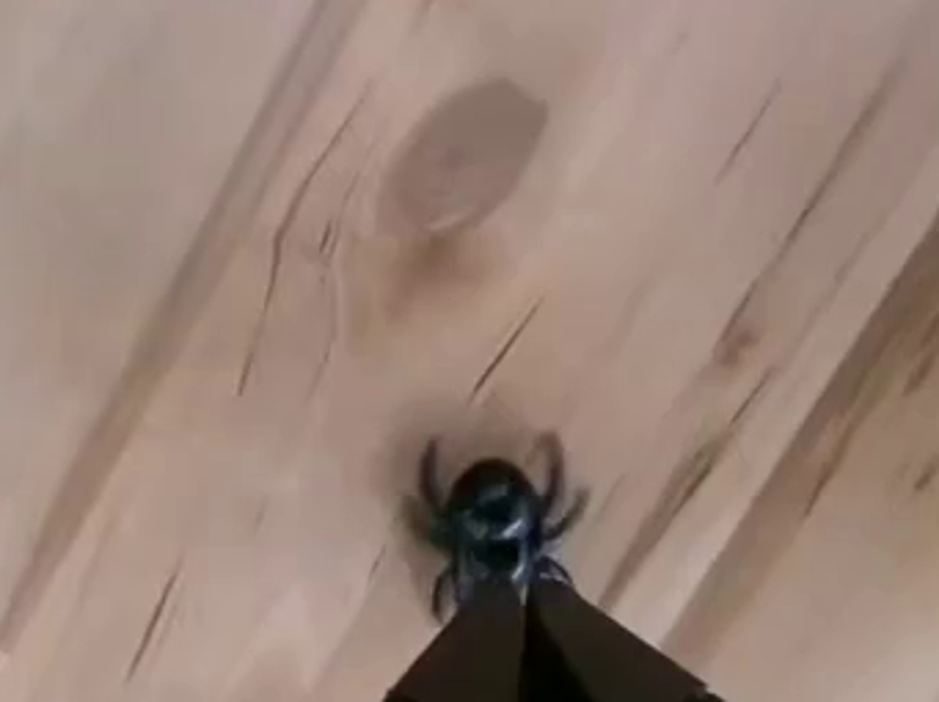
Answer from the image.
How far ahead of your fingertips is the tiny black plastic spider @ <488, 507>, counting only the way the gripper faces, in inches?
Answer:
1.1 inches
